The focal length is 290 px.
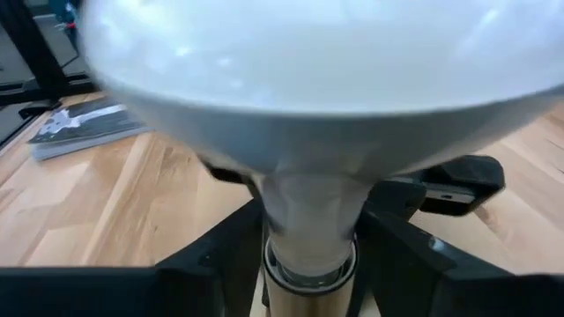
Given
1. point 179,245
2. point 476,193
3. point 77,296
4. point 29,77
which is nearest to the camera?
point 77,296

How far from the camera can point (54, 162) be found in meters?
0.336

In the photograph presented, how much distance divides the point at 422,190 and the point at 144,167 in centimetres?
27.5

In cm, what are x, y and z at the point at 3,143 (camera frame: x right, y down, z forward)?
(-37.9, -2.3, 38.4)

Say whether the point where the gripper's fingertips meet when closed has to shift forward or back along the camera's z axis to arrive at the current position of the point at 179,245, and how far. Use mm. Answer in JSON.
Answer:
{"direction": "forward", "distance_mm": 113}

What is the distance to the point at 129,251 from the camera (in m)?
0.221

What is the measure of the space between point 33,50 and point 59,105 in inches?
3.64

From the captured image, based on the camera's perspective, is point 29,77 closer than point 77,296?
No

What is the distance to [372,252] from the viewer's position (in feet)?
0.291

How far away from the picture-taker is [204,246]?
66mm

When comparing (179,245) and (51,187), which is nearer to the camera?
(179,245)

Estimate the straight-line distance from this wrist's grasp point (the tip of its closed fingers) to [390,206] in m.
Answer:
0.065

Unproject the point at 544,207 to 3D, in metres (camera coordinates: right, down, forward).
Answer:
(0.197, 0.035, 0.214)

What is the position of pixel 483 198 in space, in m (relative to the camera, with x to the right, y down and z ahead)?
(0.112, 0.021, 0.159)

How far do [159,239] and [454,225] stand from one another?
228 millimetres

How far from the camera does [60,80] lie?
48.9cm

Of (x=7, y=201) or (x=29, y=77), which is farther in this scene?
(x=29, y=77)

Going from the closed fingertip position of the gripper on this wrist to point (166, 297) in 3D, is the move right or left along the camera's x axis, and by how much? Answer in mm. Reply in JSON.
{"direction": "left", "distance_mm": 25}

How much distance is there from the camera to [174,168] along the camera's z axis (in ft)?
0.997

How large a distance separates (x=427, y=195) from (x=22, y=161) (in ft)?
1.440

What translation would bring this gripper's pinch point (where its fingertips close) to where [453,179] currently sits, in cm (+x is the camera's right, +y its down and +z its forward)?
(8.1, -0.8, 4.4)

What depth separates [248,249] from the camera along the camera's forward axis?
77mm

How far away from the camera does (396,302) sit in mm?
75

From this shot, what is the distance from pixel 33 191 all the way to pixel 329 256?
340 mm

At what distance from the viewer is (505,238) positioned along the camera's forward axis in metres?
0.196

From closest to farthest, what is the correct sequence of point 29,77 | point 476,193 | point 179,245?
point 476,193 < point 179,245 < point 29,77

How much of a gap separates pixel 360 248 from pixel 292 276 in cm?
2.6
